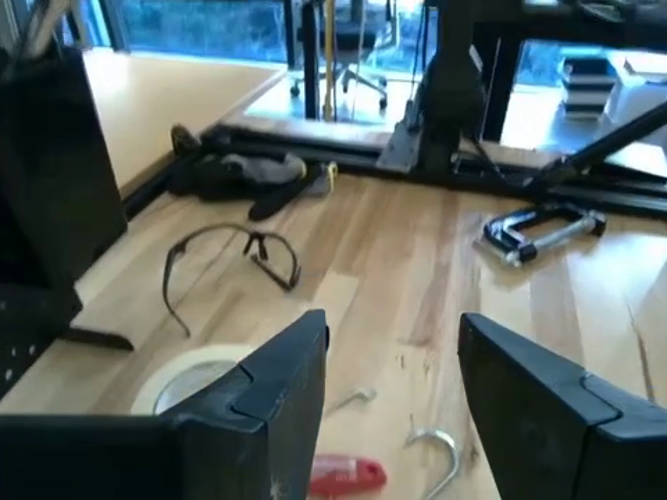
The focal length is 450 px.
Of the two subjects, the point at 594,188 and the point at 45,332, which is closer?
the point at 45,332

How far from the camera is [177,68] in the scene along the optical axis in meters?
1.137

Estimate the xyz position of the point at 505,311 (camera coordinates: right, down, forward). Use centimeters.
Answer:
(17.5, 6.3, 45.5)

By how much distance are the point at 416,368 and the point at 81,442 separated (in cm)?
38.6

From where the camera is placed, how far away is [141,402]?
1.218 feet

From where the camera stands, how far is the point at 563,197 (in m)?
0.602

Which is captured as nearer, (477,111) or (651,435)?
(651,435)

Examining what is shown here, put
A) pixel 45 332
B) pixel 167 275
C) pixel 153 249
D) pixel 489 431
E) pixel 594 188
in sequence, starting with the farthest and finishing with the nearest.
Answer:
pixel 594 188
pixel 153 249
pixel 167 275
pixel 45 332
pixel 489 431

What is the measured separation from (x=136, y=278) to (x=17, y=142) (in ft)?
0.825

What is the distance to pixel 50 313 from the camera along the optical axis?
1.266ft

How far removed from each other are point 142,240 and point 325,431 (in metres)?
0.340

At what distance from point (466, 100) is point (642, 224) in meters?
0.284

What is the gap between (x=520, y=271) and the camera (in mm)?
505

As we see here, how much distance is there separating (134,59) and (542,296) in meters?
1.213

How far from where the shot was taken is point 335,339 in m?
0.426

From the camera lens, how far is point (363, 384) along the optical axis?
0.386 metres

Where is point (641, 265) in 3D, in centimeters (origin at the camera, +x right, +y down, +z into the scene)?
(35.7, 1.9, 51.2)

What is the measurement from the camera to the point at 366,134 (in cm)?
77.6

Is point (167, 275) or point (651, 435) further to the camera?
point (167, 275)

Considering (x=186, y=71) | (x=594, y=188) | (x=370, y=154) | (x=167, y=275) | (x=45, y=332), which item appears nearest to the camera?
(x=45, y=332)

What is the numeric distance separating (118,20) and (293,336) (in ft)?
13.421

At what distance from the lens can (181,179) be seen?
2.095ft

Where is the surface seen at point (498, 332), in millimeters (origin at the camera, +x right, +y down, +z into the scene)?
(33, 17, 89)
